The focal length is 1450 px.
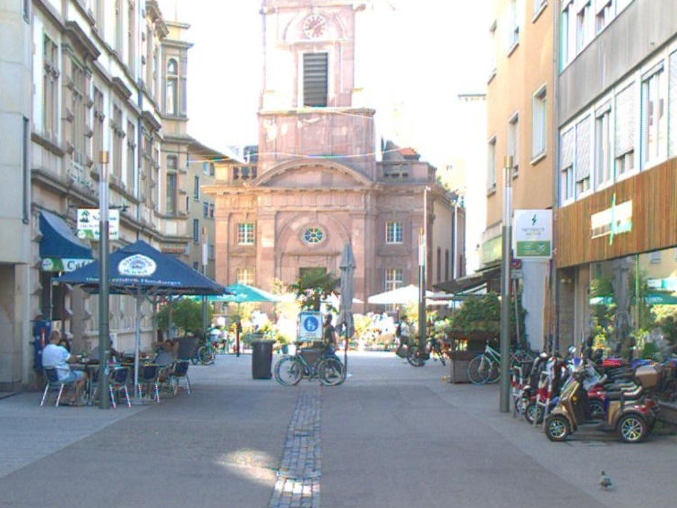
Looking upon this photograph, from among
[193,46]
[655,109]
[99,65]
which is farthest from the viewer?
[193,46]

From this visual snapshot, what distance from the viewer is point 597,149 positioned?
2740 cm

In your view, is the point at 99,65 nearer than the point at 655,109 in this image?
No

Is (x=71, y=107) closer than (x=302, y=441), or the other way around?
(x=302, y=441)

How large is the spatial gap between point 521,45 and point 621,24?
13.0m

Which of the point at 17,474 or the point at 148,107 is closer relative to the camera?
the point at 17,474

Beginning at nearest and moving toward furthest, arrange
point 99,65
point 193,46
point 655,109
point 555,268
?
point 655,109, point 555,268, point 99,65, point 193,46

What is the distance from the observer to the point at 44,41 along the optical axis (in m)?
32.5

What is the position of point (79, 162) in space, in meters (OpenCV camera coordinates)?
(-6.67, -2.24, 37.23)

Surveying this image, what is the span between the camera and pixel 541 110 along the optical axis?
3566 cm

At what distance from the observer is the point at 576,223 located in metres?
29.2

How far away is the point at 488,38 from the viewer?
45.4 metres

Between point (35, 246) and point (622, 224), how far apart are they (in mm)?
13243

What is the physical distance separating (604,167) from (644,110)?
373cm

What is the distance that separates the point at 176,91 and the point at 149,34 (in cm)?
662

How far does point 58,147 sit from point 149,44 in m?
19.6

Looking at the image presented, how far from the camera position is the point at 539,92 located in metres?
35.0

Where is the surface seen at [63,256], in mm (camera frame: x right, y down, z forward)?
(-6098, 64, 31947)

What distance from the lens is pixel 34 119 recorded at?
103 feet

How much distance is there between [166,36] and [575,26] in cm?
2874

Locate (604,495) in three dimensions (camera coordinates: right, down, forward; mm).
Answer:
(2559, 2206, 13856)

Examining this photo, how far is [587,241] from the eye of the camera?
91.6 feet

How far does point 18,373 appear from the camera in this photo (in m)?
29.7
